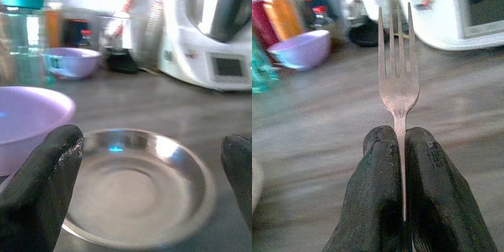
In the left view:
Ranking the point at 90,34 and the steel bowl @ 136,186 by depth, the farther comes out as the point at 90,34.
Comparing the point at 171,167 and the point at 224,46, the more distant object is the point at 224,46.
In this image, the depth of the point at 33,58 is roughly 14 inches.
